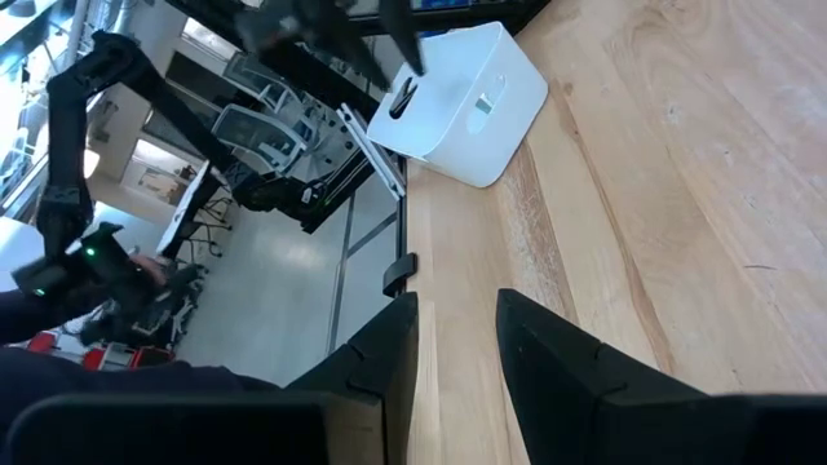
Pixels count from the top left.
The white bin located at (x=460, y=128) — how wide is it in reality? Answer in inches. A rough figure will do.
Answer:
5
